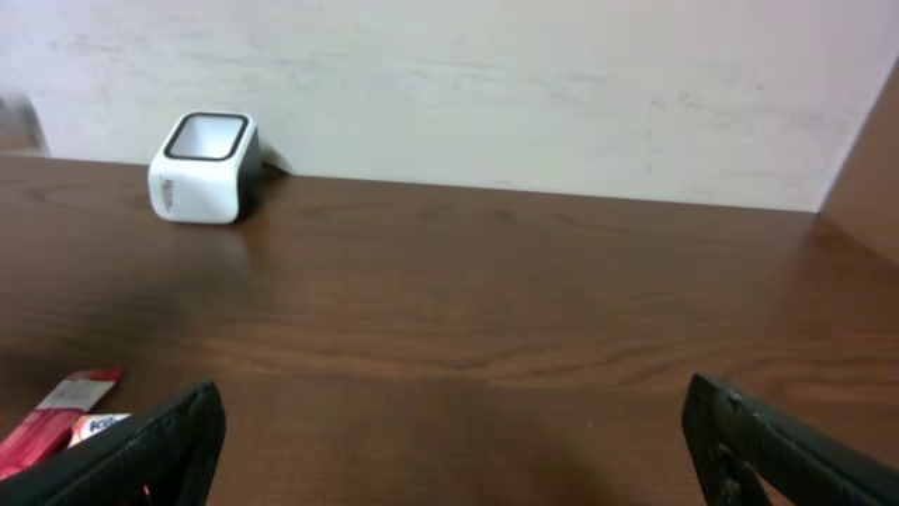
In the end effector's own frame, reaching the red packet takes a move of 22 centimetres to the left, 13 centimetres down and 11 centimetres forward.
